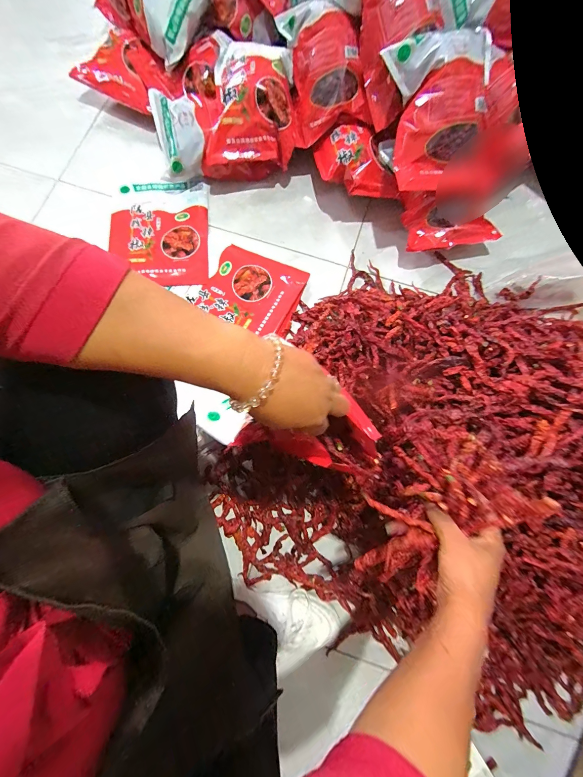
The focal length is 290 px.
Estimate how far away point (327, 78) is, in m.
0.631
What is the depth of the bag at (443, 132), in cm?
58.6
